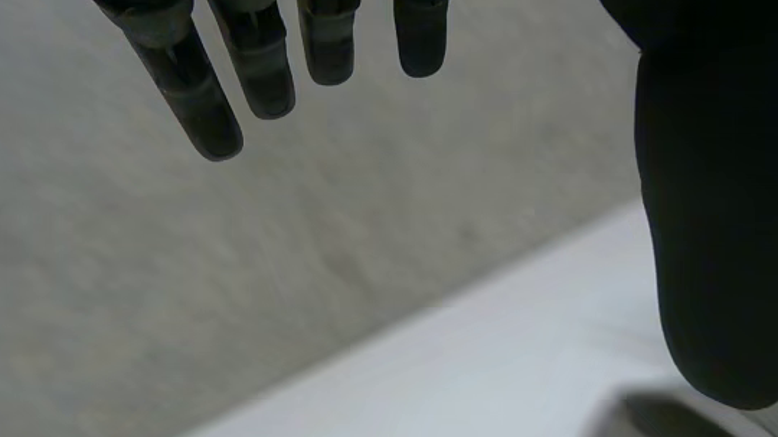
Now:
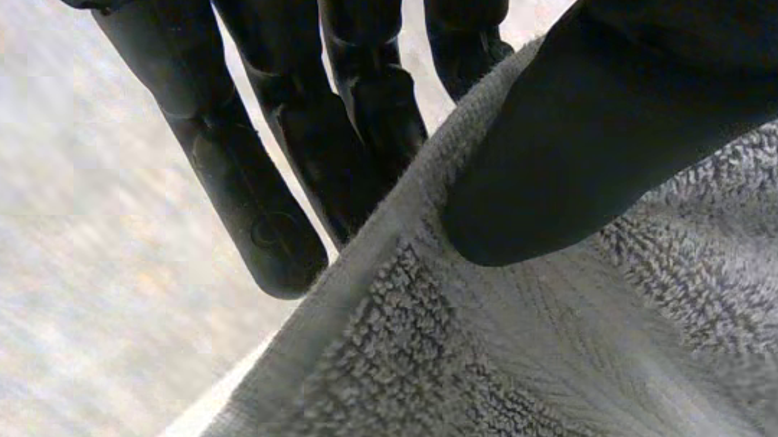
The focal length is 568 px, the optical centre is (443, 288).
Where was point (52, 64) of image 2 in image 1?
out of view
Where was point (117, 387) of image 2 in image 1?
out of view
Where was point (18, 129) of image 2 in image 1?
out of view
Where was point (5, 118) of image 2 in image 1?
out of view
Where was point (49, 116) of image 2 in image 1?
out of view
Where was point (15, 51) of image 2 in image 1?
out of view
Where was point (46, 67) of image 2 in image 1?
out of view
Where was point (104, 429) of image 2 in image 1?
out of view
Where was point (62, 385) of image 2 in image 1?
out of view
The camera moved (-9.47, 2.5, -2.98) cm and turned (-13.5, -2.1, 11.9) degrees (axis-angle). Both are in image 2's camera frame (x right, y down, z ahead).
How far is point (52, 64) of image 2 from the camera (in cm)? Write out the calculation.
Match in image 1: out of view, so can't triangulate
Depth ~ 52.5 cm
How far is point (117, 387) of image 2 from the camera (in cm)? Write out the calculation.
Match in image 1: out of view, so can't triangulate
Depth ~ 62.6 cm
